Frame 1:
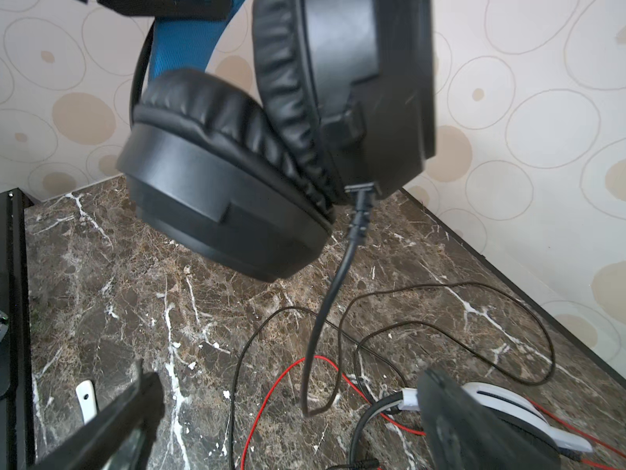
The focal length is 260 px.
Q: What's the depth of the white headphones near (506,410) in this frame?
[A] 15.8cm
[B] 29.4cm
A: B
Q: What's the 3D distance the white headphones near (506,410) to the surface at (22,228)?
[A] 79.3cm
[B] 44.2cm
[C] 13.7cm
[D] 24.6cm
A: A
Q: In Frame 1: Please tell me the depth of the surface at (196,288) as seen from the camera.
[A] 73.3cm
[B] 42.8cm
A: B
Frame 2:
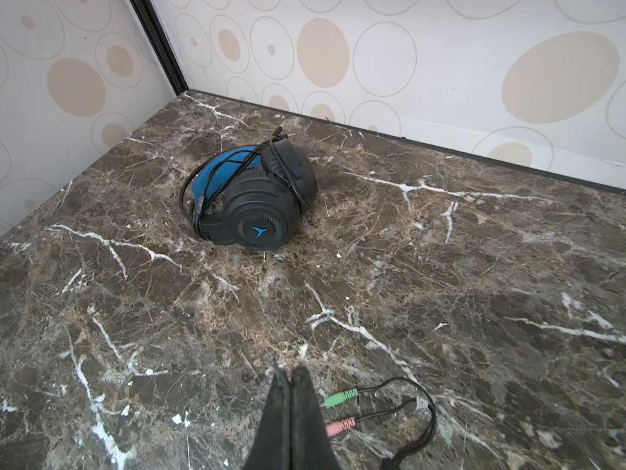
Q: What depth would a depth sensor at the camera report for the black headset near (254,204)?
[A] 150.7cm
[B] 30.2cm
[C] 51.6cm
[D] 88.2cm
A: B
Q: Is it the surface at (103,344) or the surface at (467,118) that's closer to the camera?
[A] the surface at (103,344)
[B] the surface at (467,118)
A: A
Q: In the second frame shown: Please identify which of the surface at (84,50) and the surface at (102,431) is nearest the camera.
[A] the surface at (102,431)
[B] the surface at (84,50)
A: A
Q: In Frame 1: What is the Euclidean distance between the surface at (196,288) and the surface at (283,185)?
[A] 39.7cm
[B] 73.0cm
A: A
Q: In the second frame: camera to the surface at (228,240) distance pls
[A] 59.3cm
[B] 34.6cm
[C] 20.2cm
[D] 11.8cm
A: B
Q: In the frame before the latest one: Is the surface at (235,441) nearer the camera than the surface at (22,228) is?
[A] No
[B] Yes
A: B
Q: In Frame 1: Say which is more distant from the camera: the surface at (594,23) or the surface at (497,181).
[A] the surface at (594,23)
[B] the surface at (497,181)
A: B
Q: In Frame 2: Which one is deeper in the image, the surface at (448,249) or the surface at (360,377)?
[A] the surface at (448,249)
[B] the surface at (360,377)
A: A
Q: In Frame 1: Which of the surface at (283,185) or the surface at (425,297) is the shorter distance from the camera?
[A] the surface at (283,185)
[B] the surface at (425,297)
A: A
